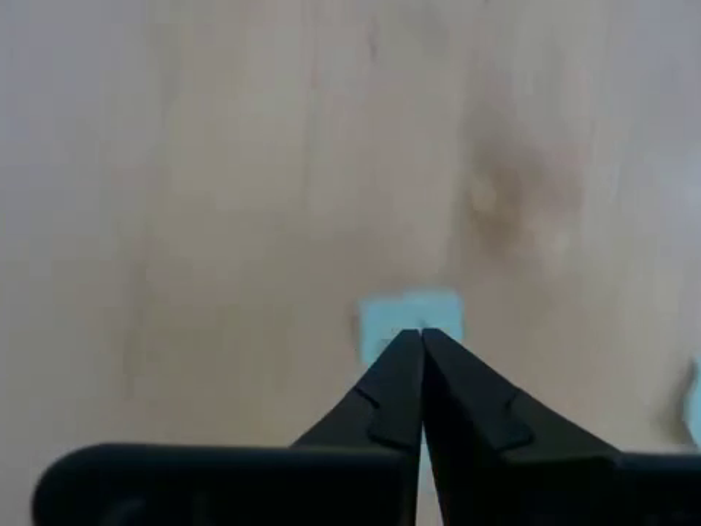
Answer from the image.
How far does the spot at pixel 119,325 lie from the point of view of this shot? Answer in a sentence.
Answer: Judging by eye, the spot at pixel 119,325 is 14.7 cm from the camera.
How far does the spot at pixel 162,409 lie from the point of view of this shot? Answer in a sentence.
Answer: Judging by eye, the spot at pixel 162,409 is 14.9 cm from the camera.
How far does the spot at pixel 75,124 lie from the point of view of this shot? Answer in a sentence.
Answer: Judging by eye, the spot at pixel 75,124 is 14.4 cm from the camera.
How far does the spot at pixel 130,224 lie from the point of view of this shot? Answer in a sentence.
Answer: Judging by eye, the spot at pixel 130,224 is 14.7 cm from the camera.
How far does the spot at pixel 304,38 lie from the point of view of this shot? Answer in a sentence.
Answer: Judging by eye, the spot at pixel 304,38 is 15.6 cm from the camera.
How far does the spot at pixel 681,132 lie from the point of view of this shot? Answer in a sentence.
Answer: Judging by eye, the spot at pixel 681,132 is 18.2 cm from the camera.
The spot at pixel 97,225 is how far from the camera? Answer in a sentence.
Answer: Judging by eye, the spot at pixel 97,225 is 14.5 cm from the camera.
Next, the distance between the spot at pixel 162,409 and the spot at pixel 681,132. Answer in a sentence.
Answer: The actual distance between the spot at pixel 162,409 and the spot at pixel 681,132 is close to 21.6 cm.
